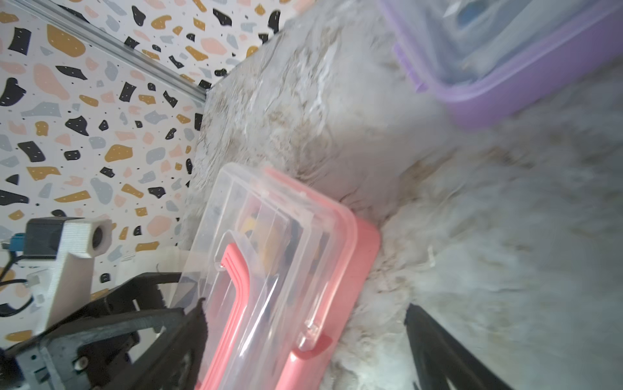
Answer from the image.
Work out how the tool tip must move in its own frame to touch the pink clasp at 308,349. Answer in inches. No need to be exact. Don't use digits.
Right: zero inches, down: four inches, forward: two inches.
